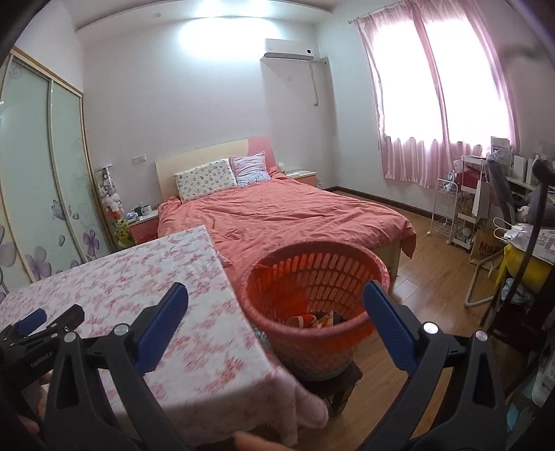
[request] From where this photo was taken, how far away is the surface at [136, 203]? A rough figure will do.
[reply] 221 centimetres
[request] Let me know the depth of the dark stool at [341, 385]. A rough figure will do.
[reply] 39 centimetres
[request] What's the camera depth reading for the floor at [416, 298]? A rough figure will do.
[reply] 108 centimetres
[request] whether the surface at [375, 297] is farther from the viewer than the trash at [313, 319]
[reply] No
[request] Measured from the camera, is the surface at [217, 90] farther than the surface at [248, 409]?
[reply] Yes
[request] In three-dimensional space, how far apart are the surface at [248, 409] and the floor at [416, 298]? A rough figure will do.
[reply] 129 centimetres
[request] checking depth order, the surface at [117, 94] or the surface at [167, 314] nearer the camera?
[reply] The surface at [167, 314]
